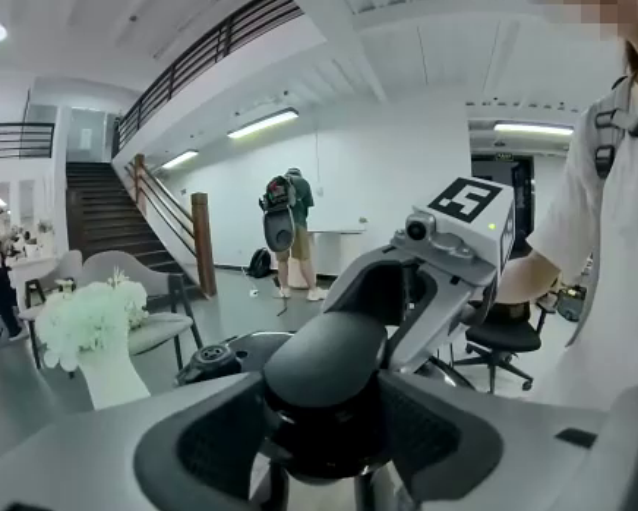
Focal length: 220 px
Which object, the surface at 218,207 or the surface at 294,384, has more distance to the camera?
The surface at 218,207 is the more distant one.
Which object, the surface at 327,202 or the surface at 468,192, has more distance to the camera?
The surface at 327,202 is the more distant one.
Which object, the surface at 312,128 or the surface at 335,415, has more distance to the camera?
The surface at 312,128 is the more distant one.
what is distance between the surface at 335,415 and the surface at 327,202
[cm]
Around 313.8 cm, point to point.
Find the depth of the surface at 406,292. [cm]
It's roughly 20.1 cm from the lens.
